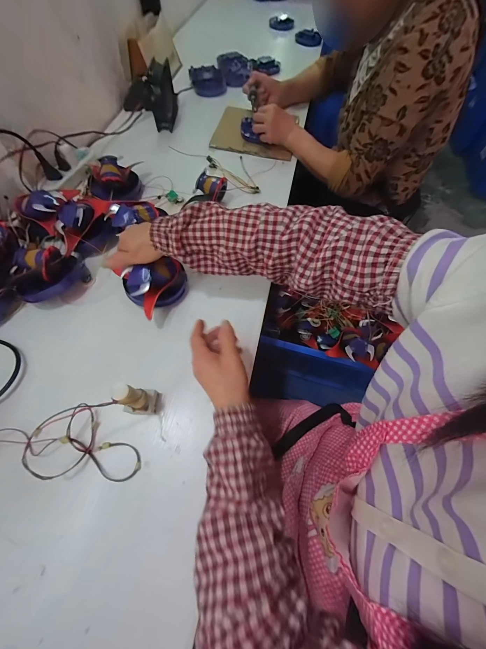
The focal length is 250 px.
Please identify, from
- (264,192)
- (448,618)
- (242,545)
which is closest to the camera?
(448,618)

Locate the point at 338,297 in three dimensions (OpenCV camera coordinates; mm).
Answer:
(117, -33, 306)

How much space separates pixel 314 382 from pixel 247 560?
59.5cm

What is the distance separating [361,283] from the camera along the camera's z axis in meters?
0.269

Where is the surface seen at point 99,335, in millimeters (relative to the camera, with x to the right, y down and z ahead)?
(-250, 20, 432)

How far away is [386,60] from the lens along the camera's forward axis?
18.55 inches

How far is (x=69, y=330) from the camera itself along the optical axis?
0.441 meters

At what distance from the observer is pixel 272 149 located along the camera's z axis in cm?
65.9

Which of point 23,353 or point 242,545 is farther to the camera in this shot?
point 23,353

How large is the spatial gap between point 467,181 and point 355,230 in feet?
6.491

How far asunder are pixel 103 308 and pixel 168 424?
0.790 ft

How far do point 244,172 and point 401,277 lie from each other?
54.0 cm

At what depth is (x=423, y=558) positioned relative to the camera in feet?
0.595

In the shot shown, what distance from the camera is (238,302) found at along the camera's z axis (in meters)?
0.468

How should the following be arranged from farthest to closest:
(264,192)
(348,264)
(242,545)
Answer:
(264,192), (348,264), (242,545)

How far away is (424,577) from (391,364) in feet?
0.527

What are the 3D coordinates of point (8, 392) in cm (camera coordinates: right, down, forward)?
(-36.5, 10.6, 38.8)

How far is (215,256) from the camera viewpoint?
14.76 inches

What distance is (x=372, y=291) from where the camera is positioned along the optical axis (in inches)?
10.68

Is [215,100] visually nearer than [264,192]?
No

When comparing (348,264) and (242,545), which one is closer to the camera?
(242,545)

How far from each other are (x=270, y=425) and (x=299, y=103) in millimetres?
918

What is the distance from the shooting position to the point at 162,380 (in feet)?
1.333
